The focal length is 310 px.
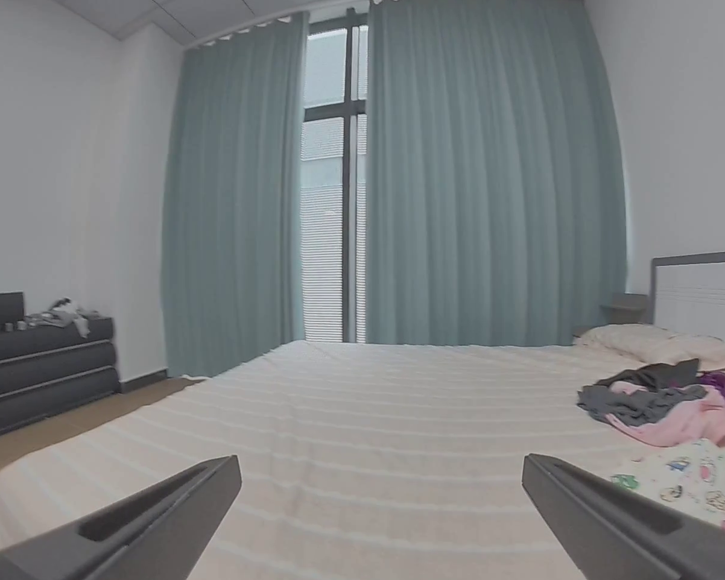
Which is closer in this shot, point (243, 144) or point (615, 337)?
point (615, 337)

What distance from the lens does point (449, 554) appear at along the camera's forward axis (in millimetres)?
281

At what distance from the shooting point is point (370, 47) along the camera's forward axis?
1898 millimetres

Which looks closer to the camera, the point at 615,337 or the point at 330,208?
the point at 615,337

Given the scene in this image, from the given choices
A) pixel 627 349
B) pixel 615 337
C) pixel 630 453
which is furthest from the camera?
pixel 615 337

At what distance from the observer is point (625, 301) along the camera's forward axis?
152.5cm

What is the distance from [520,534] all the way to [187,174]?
276.8cm

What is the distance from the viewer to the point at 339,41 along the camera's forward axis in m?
2.074

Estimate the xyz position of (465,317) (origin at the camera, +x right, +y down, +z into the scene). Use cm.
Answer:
(61.0, 16.0, 179.0)

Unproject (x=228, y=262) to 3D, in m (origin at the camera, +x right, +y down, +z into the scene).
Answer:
(-0.951, -0.201, 2.131)

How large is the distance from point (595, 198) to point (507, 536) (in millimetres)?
2031

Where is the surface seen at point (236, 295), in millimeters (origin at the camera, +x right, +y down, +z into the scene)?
(-882, 34, 2118)

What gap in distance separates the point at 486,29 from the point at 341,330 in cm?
236.5

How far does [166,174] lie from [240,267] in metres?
1.121

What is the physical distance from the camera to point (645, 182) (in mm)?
1330

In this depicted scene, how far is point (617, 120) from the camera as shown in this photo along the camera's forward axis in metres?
1.525

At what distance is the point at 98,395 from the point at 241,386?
161.9 cm

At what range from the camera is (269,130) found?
6.778 ft

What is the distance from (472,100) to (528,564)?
2210 millimetres

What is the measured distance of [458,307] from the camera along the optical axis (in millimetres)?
1799

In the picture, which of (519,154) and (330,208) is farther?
(330,208)

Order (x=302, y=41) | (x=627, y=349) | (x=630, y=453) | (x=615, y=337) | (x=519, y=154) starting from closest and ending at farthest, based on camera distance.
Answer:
1. (x=630, y=453)
2. (x=627, y=349)
3. (x=615, y=337)
4. (x=519, y=154)
5. (x=302, y=41)

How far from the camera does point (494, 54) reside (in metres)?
1.715
